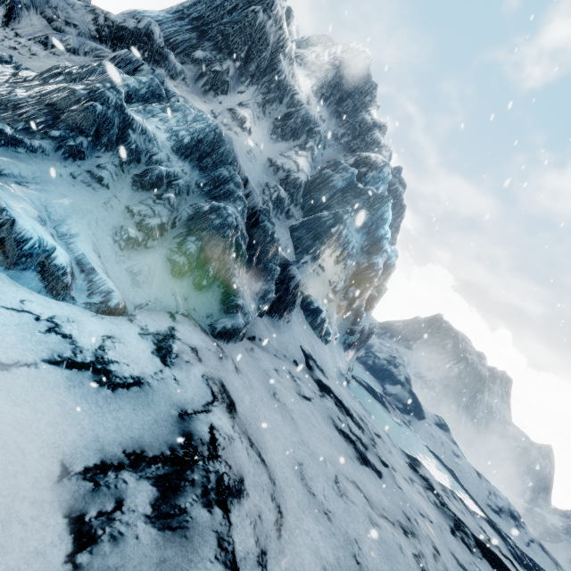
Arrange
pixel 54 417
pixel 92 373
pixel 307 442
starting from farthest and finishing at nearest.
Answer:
1. pixel 307 442
2. pixel 92 373
3. pixel 54 417

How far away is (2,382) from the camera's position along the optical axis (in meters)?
3.45

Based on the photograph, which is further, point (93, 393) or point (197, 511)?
point (93, 393)

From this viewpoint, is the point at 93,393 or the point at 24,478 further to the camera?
the point at 93,393

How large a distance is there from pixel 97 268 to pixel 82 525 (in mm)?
4393

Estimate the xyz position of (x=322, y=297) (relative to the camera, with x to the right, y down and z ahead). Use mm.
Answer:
(2912, 947, 22453)

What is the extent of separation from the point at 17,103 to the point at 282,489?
1059 centimetres

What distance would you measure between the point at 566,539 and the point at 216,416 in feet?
280

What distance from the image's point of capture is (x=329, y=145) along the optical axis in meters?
32.0

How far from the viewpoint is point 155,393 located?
498 cm

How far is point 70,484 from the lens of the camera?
3154mm

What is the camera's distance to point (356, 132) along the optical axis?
34031mm

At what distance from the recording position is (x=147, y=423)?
14.6 ft

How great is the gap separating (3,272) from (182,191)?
5821mm

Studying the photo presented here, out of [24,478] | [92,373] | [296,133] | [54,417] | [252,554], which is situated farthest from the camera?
[296,133]

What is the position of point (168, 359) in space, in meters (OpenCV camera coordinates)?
(-2.41, 1.51, 5.88)

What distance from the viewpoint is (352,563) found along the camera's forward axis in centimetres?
579

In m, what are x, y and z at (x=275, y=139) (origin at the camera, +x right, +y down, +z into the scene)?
(-0.92, -13.02, 25.48)

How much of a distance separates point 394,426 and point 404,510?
22.4m

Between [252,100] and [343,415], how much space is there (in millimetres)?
24686

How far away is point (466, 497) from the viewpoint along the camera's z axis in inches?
1255

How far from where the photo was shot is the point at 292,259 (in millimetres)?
21125
